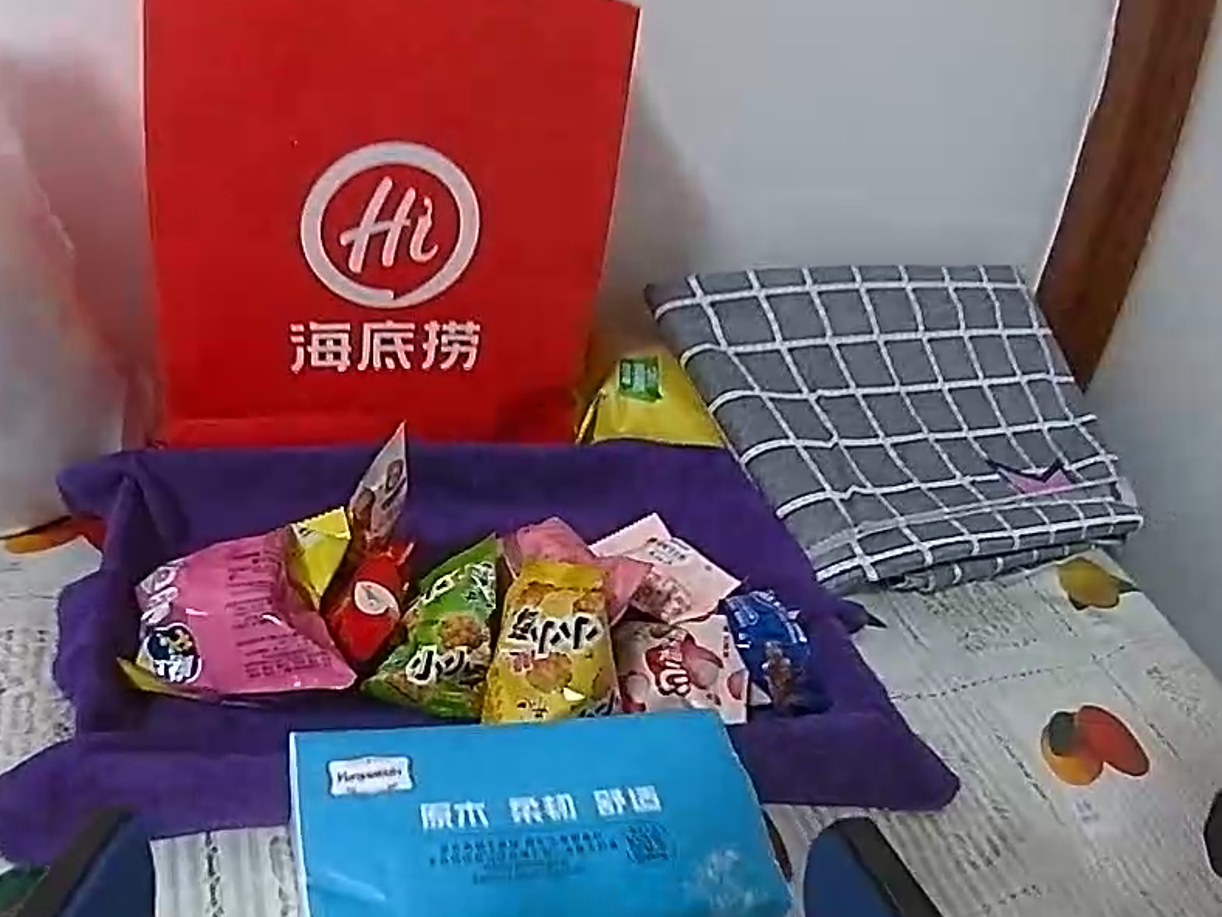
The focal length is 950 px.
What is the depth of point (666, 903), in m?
0.273
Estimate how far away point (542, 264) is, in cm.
45.4
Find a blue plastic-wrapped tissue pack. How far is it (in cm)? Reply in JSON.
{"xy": [559, 863], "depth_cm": 27.8}
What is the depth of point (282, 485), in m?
0.482
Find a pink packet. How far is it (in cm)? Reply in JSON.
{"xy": [225, 611], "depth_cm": 35.1}
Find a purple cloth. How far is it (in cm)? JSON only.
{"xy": [189, 765], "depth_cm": 32.1}
